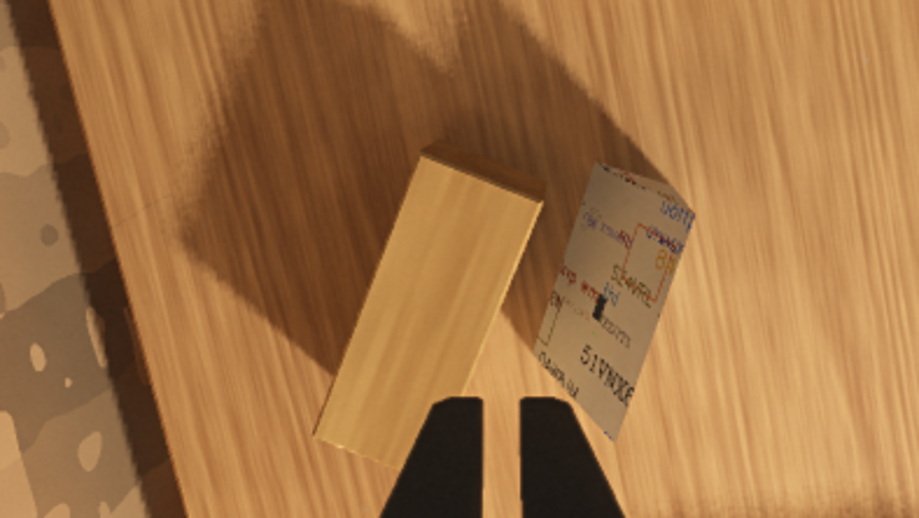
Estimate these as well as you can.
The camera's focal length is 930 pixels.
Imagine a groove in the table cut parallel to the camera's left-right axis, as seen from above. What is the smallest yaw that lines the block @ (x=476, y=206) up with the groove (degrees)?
69°.
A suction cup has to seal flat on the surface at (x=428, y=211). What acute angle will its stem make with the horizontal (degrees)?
90°.
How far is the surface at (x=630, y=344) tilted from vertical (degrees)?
26°.
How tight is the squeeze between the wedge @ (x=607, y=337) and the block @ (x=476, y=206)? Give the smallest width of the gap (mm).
11 millimeters.
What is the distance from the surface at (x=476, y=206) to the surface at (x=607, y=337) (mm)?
47 millimeters.
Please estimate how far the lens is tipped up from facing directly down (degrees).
14°.
